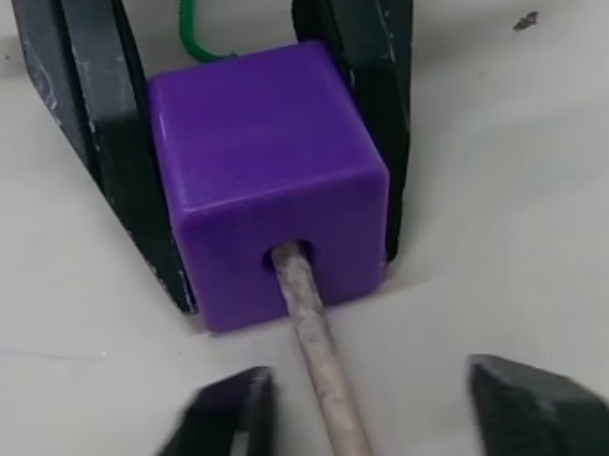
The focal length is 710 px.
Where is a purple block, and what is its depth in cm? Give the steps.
Location: (267, 156)
Opposite edges: (169, 209), (378, 157)
Size in the image = sqrt((378 - 169)^2 + (209 - 157)^2) = 215 px
Real size ≈ 2.8 cm
Depth = focal length * real size / size in the image = 710 * 2.8 / 215 = 9.2 cm
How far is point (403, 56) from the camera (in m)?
0.10
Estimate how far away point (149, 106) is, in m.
0.10
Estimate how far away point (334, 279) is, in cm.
10.5
